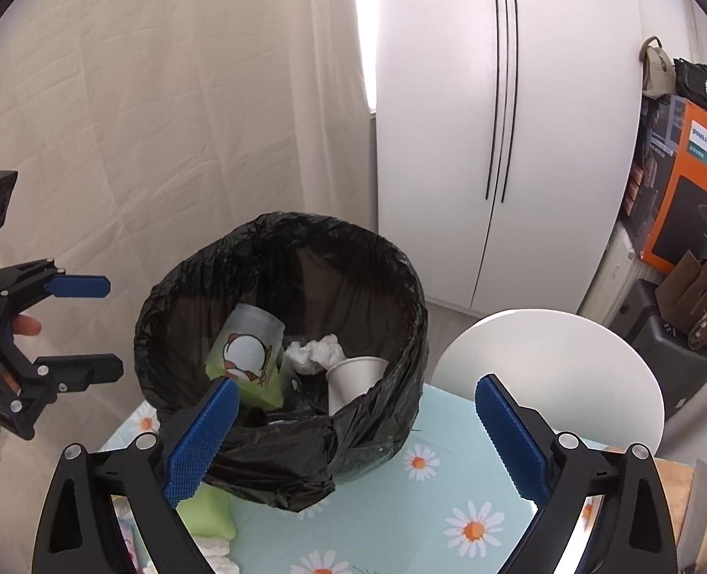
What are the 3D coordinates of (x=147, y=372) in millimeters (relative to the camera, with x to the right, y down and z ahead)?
(-154, 63, 180)

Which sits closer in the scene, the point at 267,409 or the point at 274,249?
the point at 267,409

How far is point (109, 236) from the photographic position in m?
0.402

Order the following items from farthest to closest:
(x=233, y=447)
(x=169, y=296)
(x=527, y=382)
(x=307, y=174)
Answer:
(x=307, y=174), (x=527, y=382), (x=169, y=296), (x=233, y=447)

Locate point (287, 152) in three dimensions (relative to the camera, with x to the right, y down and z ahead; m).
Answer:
(-0.178, -0.364, 0.742)

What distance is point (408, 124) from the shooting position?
101.0 centimetres

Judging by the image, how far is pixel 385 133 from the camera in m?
1.081

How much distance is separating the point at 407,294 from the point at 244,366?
0.159 meters

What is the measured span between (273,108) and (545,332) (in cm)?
74.8

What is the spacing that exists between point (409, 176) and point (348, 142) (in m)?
0.308

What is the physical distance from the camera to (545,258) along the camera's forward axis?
101.8 centimetres

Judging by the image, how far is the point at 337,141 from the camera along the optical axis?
3.010 ft

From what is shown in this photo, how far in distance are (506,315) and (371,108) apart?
101.6 centimetres

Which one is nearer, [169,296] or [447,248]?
[169,296]

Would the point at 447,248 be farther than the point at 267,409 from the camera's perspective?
Yes

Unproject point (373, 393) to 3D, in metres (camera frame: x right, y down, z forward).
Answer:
(0.011, 0.057, 0.154)

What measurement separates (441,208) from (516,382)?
0.932m

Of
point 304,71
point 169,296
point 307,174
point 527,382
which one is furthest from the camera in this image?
point 307,174

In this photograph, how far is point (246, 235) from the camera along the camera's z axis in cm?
30.0

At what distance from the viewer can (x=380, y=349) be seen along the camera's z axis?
1.065 ft

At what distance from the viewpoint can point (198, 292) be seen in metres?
0.283

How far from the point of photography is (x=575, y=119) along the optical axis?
664mm

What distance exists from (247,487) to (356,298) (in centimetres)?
22.5
